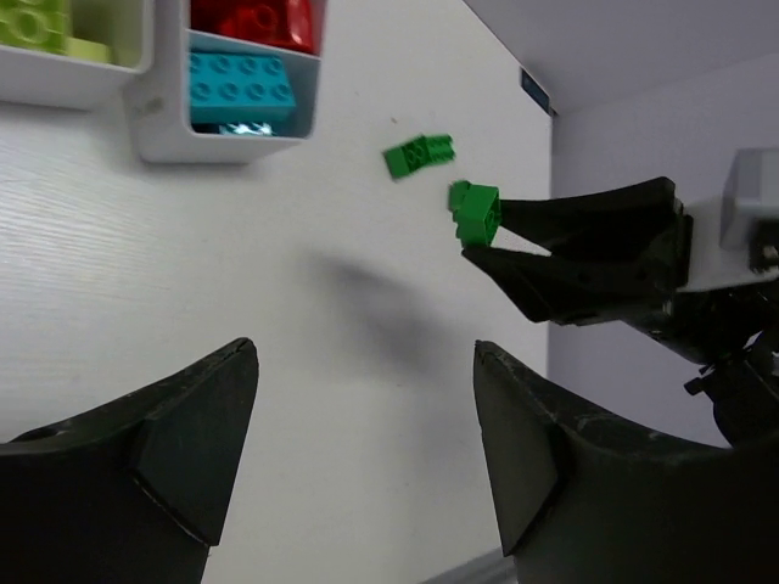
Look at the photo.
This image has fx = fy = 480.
Side of the green brick seen at [37, 24] the gripper is on (as seen in the image): right
In this picture, the dark green lego seen at [475, 203] is positioned, with respect to the green brick seen at [37, 24], to the right.
The way the green brick seen at [37, 24] must go, vertically in the frame, to land at the dark green lego seen at [475, 203] is down.
